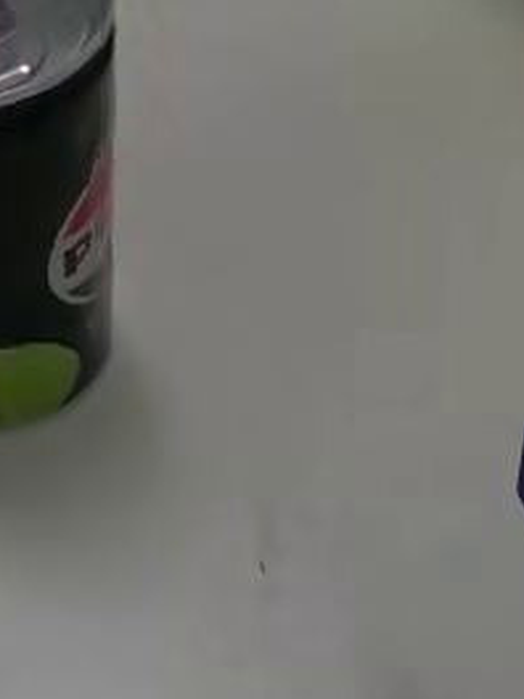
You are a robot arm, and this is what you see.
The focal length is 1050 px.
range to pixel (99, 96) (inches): 6.7
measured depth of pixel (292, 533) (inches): 9.1
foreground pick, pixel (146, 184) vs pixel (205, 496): pixel (205, 496)
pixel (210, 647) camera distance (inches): 8.4
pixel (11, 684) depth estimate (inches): 8.1
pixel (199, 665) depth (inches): 8.4
